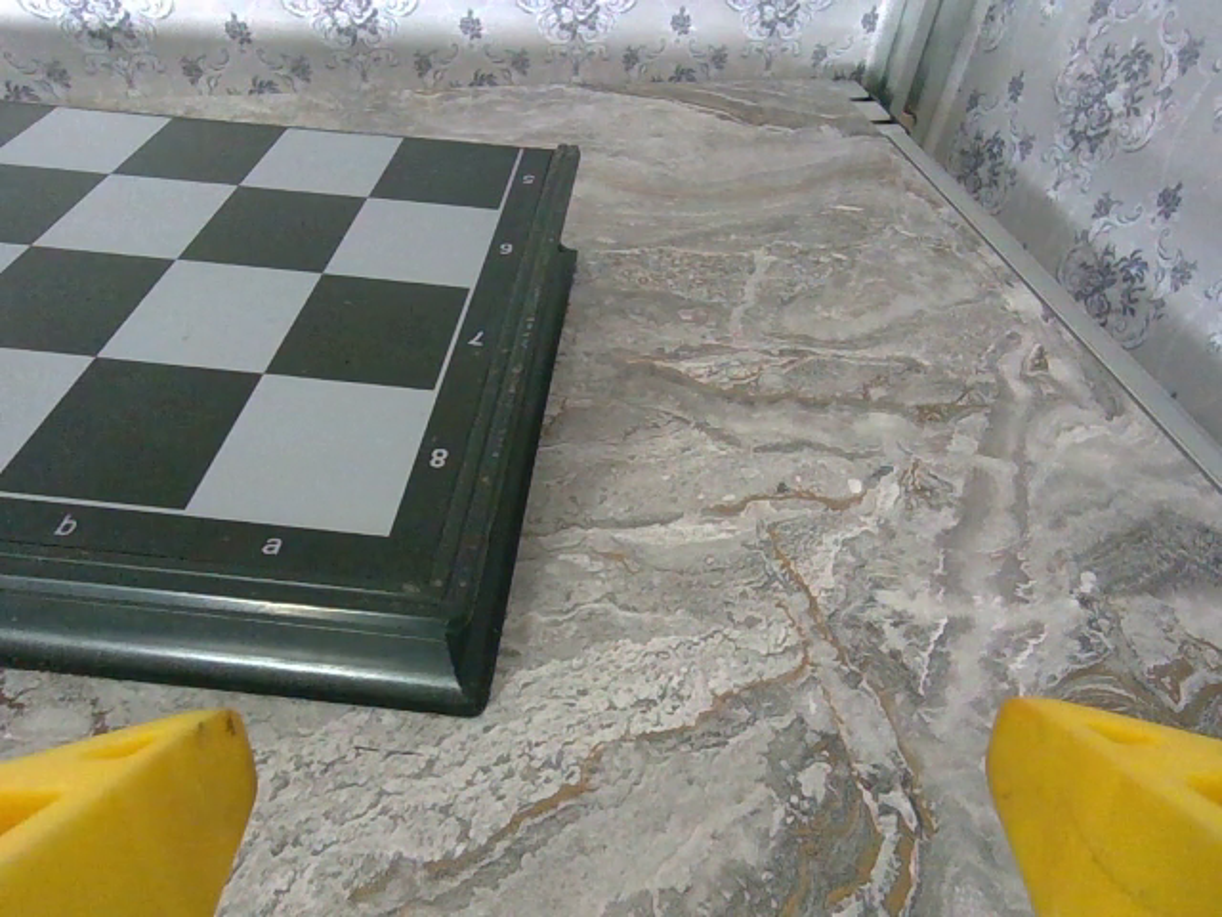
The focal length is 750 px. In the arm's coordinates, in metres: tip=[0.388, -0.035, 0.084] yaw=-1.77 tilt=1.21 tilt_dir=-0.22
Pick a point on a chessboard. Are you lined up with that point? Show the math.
Chessboard: at (249, 325)
Spot straight below the gripper: (605, 888)
Offset right in the image ≈ -0.088 m
Offset up in the image ≈ 0.111 m
Image right, in the arm's axes = (cos(yaw), sin(yaw)) = (cos(-1.77), sin(-1.77)) = (-0.198, -0.980)
Image up, in the arm's axes = (-sin(yaw), cos(yaw)) = (0.980, -0.198)
Move = offset right × image right + offset up × image up = -0.088 × (-0.198, -0.980) + 0.111 × (0.980, -0.198) = (0.126, 0.064) m
Goal = tip + move = (0.388, -0.035) + (0.126, 0.064) = (0.514, 0.029) m
Length of the move = √(0.126² + 0.064²) = 0.141 m
Lined up (within 0.02 m)? 0.141 ≥ 0.02, so no
